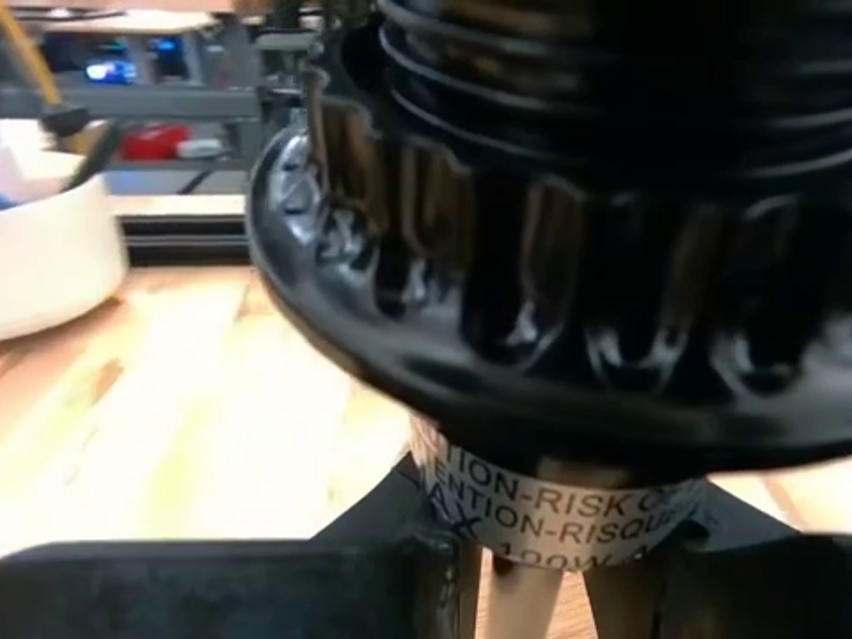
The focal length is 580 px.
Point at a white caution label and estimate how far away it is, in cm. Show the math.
Pixel: (558, 526)
Edge pixels: (422, 481), (667, 535)
Span in the image = sqrt((667 - 422)^2 + (535 - 481)^2) = 251 px
Real span: about 2.8 cm
Depth = focal length * real span / span in the image = 580 * 2.8 / 251 = 6.5 cm
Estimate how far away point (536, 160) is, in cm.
4.6
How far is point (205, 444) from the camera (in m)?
0.306
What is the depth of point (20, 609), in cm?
3.5
